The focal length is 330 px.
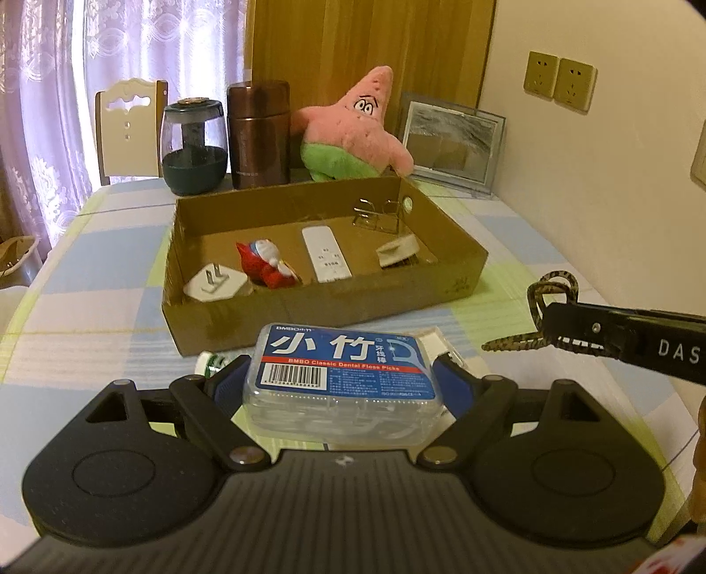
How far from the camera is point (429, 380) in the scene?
0.128 meters

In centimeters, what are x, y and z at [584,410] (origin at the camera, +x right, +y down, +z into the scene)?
(6.7, 3.6, 6.9)

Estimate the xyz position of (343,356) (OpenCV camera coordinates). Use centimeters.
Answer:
(0.0, 3.2, 13.7)

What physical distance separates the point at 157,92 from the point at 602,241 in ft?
4.214

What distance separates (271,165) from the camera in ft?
1.741

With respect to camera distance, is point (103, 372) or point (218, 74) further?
point (218, 74)

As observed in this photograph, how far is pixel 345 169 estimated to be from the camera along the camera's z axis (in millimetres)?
541

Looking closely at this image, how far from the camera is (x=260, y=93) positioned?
45.1cm

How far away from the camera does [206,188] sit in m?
0.526

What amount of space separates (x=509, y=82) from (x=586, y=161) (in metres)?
0.254

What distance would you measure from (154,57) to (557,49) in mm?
1389

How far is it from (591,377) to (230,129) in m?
0.628

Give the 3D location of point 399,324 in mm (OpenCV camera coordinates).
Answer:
(58, 46, 338)

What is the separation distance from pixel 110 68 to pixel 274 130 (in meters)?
1.169

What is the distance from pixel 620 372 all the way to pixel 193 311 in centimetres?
47.6

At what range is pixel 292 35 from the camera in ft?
1.552

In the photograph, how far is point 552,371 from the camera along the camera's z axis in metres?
0.295

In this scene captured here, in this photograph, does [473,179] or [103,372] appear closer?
[103,372]

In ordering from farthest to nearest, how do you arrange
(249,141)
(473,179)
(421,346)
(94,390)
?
(473,179) → (249,141) → (94,390) → (421,346)

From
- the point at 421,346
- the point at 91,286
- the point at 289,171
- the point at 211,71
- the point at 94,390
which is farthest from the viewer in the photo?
the point at 211,71

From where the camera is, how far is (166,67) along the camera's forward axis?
1.021m

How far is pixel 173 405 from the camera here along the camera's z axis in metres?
0.084

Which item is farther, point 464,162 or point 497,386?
point 464,162
